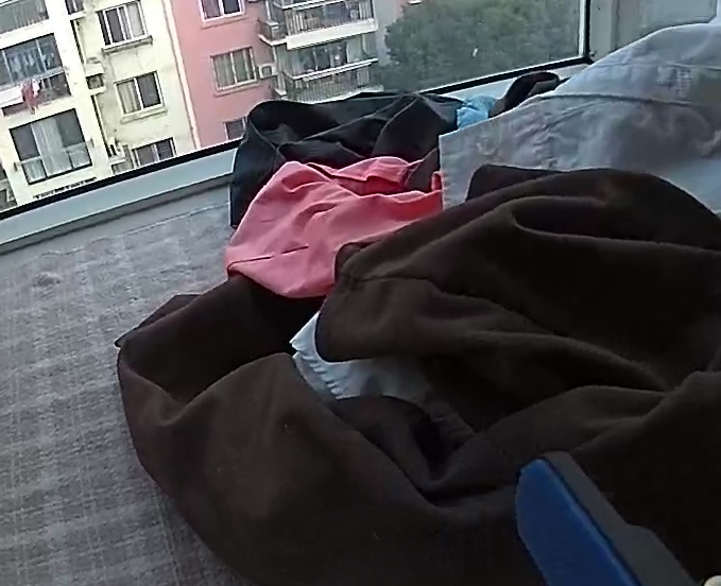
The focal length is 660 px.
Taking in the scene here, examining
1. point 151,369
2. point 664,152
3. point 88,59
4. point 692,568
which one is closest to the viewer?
point 692,568

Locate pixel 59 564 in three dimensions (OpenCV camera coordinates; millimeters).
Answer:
(-181, 173, 354)

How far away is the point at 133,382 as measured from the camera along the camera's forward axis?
0.421 meters

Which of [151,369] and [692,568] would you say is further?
[151,369]

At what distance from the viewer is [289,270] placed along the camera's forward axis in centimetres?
43.8

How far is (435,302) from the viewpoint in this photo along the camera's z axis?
0.837 feet

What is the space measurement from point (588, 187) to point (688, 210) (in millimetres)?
48

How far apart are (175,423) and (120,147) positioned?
423mm

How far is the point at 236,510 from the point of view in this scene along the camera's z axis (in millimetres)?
310

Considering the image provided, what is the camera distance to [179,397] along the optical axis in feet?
1.420

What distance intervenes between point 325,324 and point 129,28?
457 millimetres

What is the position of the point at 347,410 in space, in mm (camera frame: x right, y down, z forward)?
(-5, 54, 301)

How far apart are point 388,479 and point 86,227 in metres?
0.525

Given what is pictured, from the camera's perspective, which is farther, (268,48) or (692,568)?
(268,48)

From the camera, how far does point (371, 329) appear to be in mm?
284

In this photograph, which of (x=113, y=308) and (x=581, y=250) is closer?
(x=581, y=250)

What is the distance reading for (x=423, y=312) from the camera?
25.7 cm

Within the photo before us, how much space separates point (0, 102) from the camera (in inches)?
22.95

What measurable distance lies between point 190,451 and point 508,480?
0.641 ft

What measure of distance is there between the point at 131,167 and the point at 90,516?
0.430 meters

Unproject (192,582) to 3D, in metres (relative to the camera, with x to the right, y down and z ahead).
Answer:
(-0.092, 0.171, 0.349)

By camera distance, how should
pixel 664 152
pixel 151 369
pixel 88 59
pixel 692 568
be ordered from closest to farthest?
1. pixel 692 568
2. pixel 664 152
3. pixel 151 369
4. pixel 88 59

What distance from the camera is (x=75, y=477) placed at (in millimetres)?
410
